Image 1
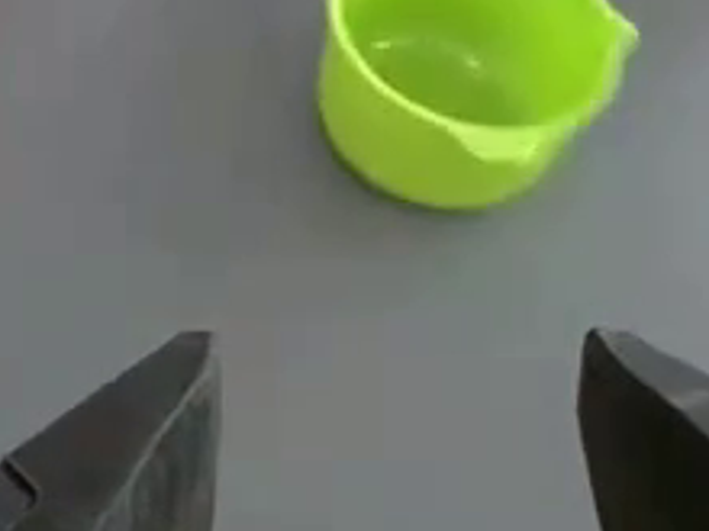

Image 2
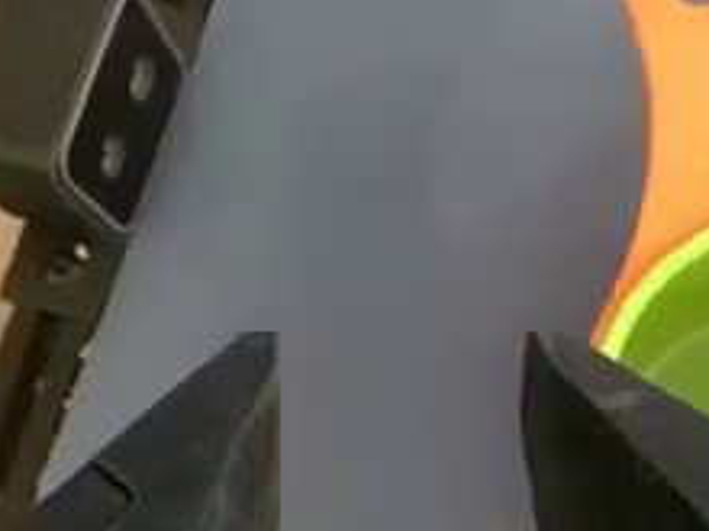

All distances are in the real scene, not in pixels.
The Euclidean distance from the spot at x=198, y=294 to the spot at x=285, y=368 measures 2.6 centimeters.
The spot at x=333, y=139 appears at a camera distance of 24.8 centimeters.
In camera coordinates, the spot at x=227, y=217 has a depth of 24.4 centimeters.
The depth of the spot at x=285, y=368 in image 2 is 23.6 centimeters.
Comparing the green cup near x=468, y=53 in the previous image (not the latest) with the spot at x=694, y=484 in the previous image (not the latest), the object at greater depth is the green cup near x=468, y=53 in the previous image (not the latest).
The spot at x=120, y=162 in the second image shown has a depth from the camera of 21.8 centimeters.
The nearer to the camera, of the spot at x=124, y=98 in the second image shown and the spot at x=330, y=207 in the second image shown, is the spot at x=124, y=98 in the second image shown.
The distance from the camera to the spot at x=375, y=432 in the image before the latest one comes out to 26.9 centimeters.
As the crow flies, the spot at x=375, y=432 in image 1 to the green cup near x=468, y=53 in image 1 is 12.9 centimeters.
